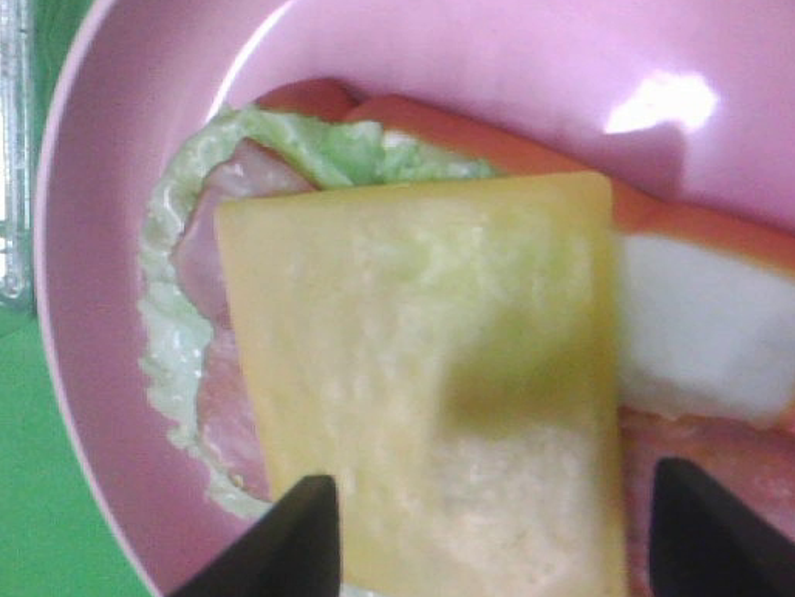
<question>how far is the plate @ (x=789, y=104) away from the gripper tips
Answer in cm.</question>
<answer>The fingertips are 8.6 centimeters from the plate.</answer>
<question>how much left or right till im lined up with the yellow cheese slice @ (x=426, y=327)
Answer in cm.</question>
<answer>I'd say 1.0 centimeters to the left.</answer>
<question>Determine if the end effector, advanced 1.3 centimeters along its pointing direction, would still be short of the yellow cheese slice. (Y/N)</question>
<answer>Y.</answer>
